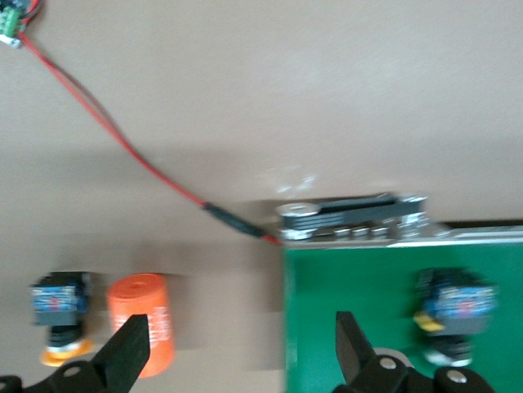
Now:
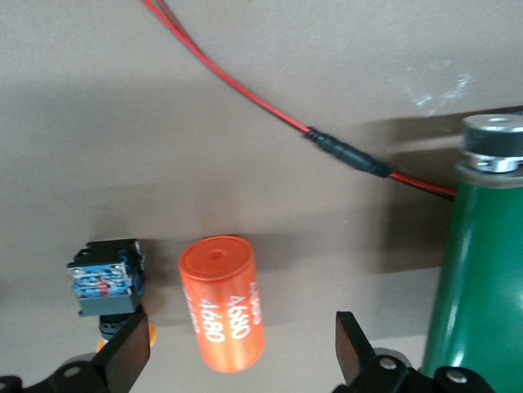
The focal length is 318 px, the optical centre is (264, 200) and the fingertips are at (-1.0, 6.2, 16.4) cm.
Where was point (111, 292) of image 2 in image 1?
[60, 308]
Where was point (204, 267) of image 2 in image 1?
[125, 293]
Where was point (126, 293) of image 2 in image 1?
[71, 309]
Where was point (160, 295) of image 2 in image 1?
[99, 316]
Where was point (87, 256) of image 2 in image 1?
[48, 281]
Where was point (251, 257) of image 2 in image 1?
[160, 289]
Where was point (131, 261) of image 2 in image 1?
[79, 287]
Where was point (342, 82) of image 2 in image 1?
[229, 175]
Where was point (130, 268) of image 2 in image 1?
[78, 292]
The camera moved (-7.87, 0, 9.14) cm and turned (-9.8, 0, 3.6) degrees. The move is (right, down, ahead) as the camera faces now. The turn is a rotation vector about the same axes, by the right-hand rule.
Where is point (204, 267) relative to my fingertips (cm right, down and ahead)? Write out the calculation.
Same point in image 1: (125, 293)
Lens distortion: small
With the camera's turn undone = (125, 293) rotated by (9.8, 0, -3.6) degrees = (134, 244)
Parallax in x = 134 − 204 = -70 px
Pixels from centre = 134 − 264 = -130 px
Depth = (focal length × move right − pixels from centre × move ahead) ÷ parallax = (318 × (-7.87) − (-130) × 9.14) ÷ (-70) = (-2502.66 − (-1188.2)) ÷ (-70) = -1314.46 ÷ (-70) = 18.8 cm
Right of the camera = (x − centre x) × depth ÷ focal length = (204 − 264) × 18.8 ÷ 318 = -3.5 cm
Down from the camera = (y − centre y) × depth ÷ focal length = (267 − 200) × 18.8 ÷ 318 = 4.0 cm
From the fingertips = (right, down, depth) − fingertips = (-3.5, 4.0, 18.8) − (-1.0, 6.2, 16.4) = (-2.5, -2.2, 2.4) cm
Is that point where the fingertips would close? no
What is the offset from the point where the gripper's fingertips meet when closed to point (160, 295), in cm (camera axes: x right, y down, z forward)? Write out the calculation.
Same point in image 1: (99, 316)
Lens distortion: small
With the camera's turn undone = (99, 316) rotated by (9.8, 0, -3.6) degrees = (112, 267)
Parallax in x = 112 − 160 = -48 px
Pixels from centre = 112 − 264 = -152 px
Depth = (focal length × move right − pixels from centre × move ahead) ÷ parallax = (318 × (-7.87) − (-152) × 9.14) ÷ (-48) = (-2502.66 − (-1389.28)) ÷ (-48) = -1113.38 ÷ (-48) = 23.2 cm
Right of the camera = (x − centre x) × depth ÷ focal length = (160 − 264) × 23.2 ÷ 318 = -7.6 cm
Down from the camera = (y − centre y) × depth ÷ focal length = (295 − 200) × 23.2 ÷ 318 = 6.9 cm
From the fingertips = (right, down, depth) − fingertips = (-7.6, 6.9, 23.2) − (-1.0, 6.2, 16.4) = (-6.6, 0.7, 6.8) cm
Is that point where the fingertips would close? no
